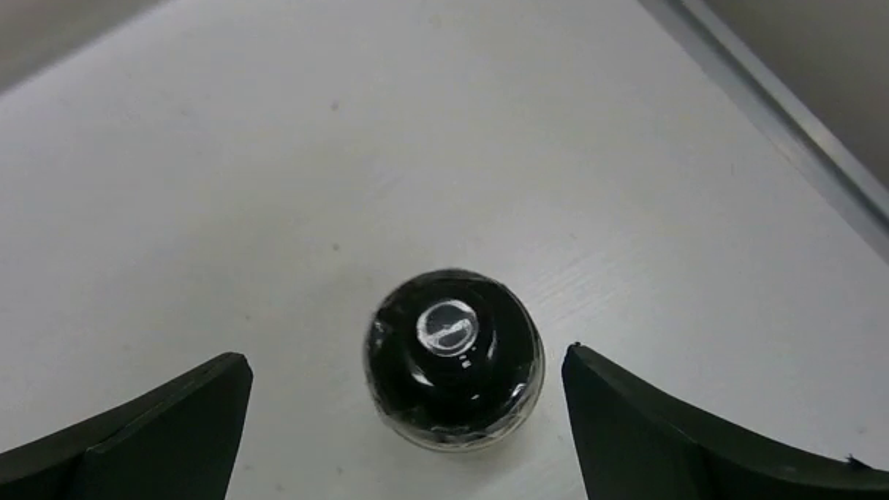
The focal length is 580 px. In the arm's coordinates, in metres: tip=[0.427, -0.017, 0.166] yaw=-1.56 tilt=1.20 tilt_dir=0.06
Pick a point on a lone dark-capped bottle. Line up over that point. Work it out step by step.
Lone dark-capped bottle: at (454, 360)
Going straight down, the gripper lands at: (422, 383)
Gap right in the image ≈ 0.010 m
Gap up in the image ≈ 0.007 m
Image right, in the arm's axes = (cos(yaw), sin(yaw)) = (cos(-1.56), sin(-1.56)) = (0.011, -1.000)
Image up, in the arm's axes = (-sin(yaw), cos(yaw)) = (1.000, 0.011)
Move = gap right × image right + gap up × image up = 0.010 × (0.011, -1.000) + 0.007 × (1.000, 0.011) = (0.007, -0.010) m
New position = tip + move = (0.427, -0.017) + (0.007, -0.010) = (0.434, -0.027) m
Distance to move = √(0.007² + (-0.010)²) = 0.012 m
Already lined up (within 0.02 m)? 0.012 < 0.02, so yes
